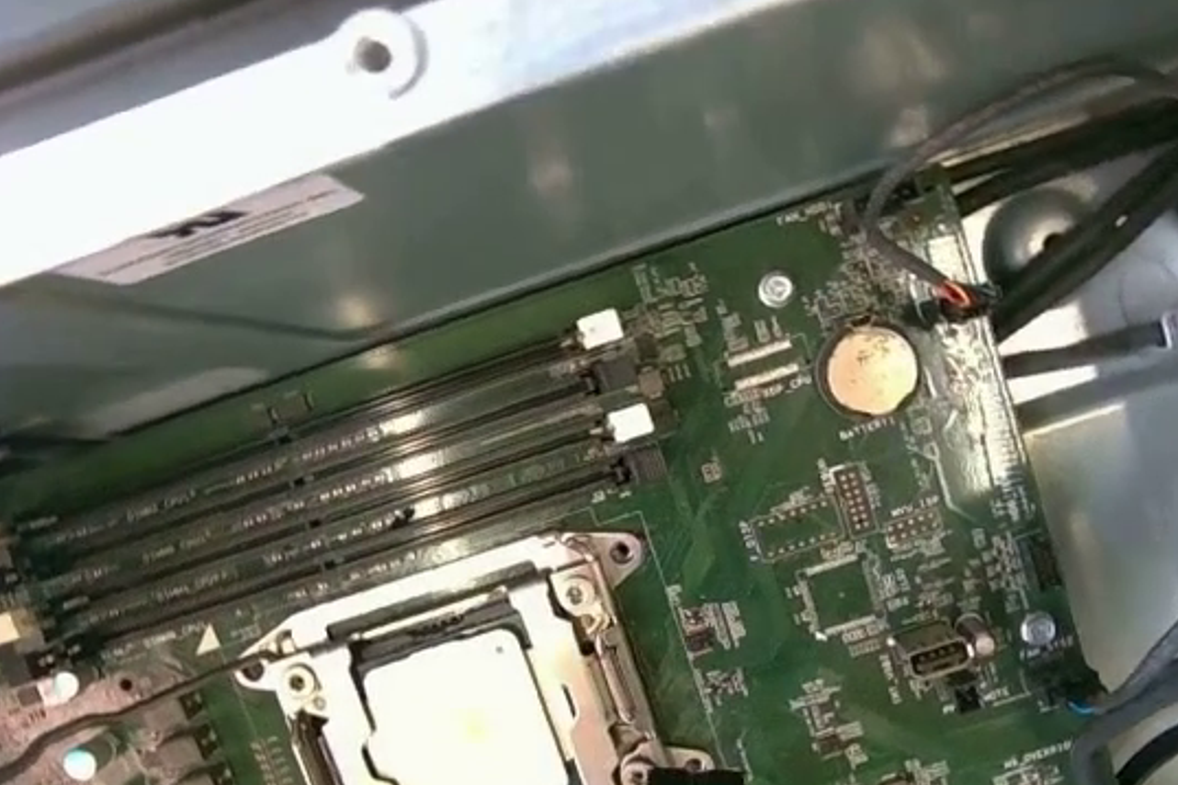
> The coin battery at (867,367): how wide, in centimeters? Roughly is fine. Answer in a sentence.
The physical width of the coin battery at (867,367) comes out to 2 centimeters.
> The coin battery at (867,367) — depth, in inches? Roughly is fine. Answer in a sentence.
In camera coordinates, the coin battery at (867,367) has a depth of 8 inches.
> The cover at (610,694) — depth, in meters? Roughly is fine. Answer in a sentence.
The camera sees the cover at (610,694) at a depth of 0.20 meters.
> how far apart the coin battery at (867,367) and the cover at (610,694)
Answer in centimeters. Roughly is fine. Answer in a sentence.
The straight-line distance between the coin battery at (867,367) and the cover at (610,694) is 9 centimeters.
